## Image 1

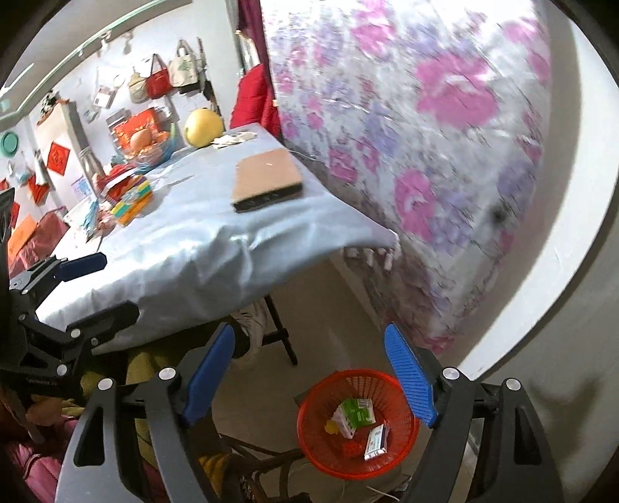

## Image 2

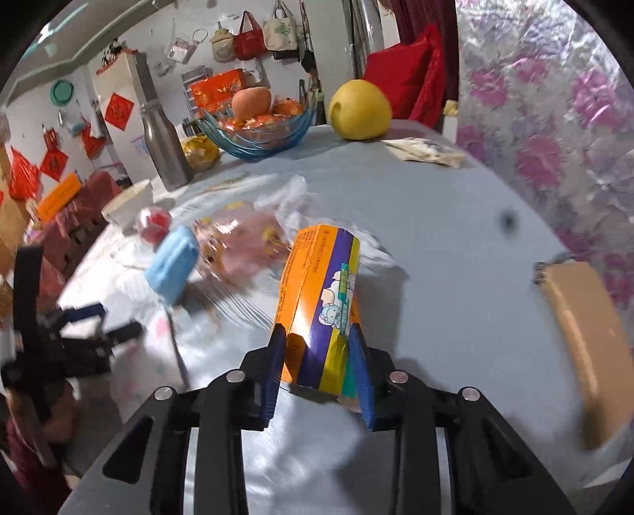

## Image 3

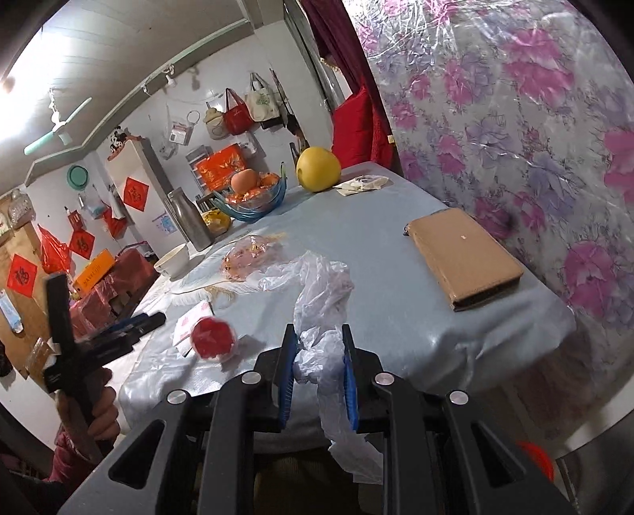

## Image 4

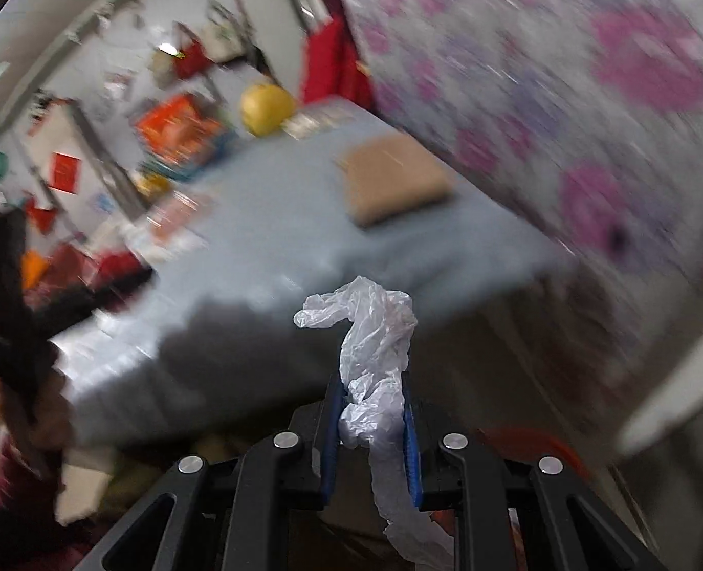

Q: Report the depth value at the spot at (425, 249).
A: Somewhere near 222 mm.
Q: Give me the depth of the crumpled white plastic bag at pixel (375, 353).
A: I'd estimate 119 mm.
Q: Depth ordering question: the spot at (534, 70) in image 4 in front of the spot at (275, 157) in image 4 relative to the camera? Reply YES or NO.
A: YES.
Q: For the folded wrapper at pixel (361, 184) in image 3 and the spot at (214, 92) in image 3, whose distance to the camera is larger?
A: The more distant is the spot at (214, 92) in image 3.
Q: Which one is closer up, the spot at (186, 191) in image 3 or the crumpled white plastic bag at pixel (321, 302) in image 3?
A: That would be the crumpled white plastic bag at pixel (321, 302) in image 3.
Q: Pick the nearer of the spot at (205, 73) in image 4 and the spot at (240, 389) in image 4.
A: The spot at (240, 389) in image 4 is in front.
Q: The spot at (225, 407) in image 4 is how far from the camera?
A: Somewhere near 260 mm.
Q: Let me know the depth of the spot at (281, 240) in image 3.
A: It's 504 mm away.
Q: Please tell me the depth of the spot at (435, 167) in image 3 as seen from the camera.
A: Somewhere near 574 mm.
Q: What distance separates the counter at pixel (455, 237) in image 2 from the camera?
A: I'd estimate 214 mm.
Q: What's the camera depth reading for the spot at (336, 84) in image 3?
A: The spot at (336, 84) in image 3 sits about 1319 mm away.
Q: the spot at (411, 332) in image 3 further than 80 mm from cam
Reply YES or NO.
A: YES.
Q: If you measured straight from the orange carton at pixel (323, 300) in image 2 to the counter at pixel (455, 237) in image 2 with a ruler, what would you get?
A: Looks like 164 mm.
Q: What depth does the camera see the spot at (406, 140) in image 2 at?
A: I'd estimate 366 mm.
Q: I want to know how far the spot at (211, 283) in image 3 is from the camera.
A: 473 mm or so.
